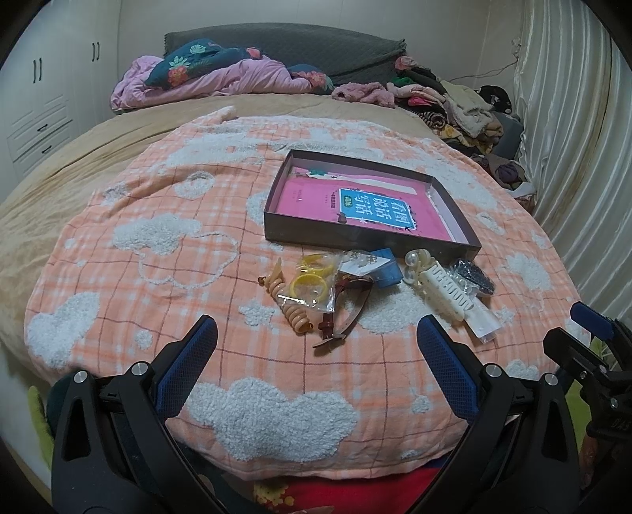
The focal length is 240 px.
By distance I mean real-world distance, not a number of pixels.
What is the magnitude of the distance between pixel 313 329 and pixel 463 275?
210mm

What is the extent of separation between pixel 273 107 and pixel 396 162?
0.655m

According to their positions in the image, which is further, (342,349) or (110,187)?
(110,187)

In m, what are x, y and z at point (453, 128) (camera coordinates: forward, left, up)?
(1.425, -1.024, 0.913)

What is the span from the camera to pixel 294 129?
66.1 cm

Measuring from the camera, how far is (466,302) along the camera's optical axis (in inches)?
9.25

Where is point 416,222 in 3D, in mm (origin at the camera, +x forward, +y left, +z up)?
(374, -166, 48)

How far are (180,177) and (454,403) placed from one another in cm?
46.3

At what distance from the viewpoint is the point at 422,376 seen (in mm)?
201

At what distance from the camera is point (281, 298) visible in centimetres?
22.9

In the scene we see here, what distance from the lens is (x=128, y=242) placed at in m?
0.258

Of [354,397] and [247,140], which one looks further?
[247,140]

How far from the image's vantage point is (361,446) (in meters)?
0.170

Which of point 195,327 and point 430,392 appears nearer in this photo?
point 195,327

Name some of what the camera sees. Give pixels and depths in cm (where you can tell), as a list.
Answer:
- dark beaded clip (474,276): 27.5 cm
- blanket (221,245): 27.7 cm
- brown strap (343,312): 24.1 cm
- cream hair clip (444,292): 24.4 cm
- small blue box (385,269)
- shallow dark box (339,236): 28.7 cm

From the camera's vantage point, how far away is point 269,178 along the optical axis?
0.410m

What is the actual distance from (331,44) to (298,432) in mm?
2308

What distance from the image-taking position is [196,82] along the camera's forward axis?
1069mm
